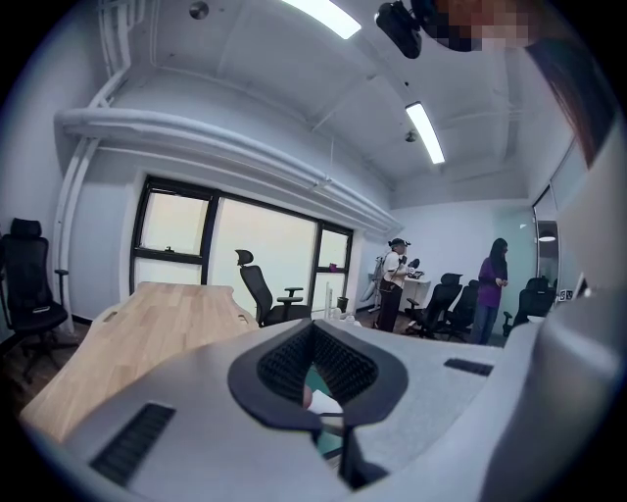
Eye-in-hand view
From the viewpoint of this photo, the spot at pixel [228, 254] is 1.8 m away.
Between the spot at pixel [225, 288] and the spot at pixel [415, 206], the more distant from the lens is the spot at pixel [415, 206].
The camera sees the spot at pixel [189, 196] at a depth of 1.4 m.
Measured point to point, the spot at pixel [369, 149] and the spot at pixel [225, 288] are 3.2 m apart.
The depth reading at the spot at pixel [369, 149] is 2.5 m.
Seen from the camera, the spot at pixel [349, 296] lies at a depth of 3.0 m.
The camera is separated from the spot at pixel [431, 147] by 1.5 m.
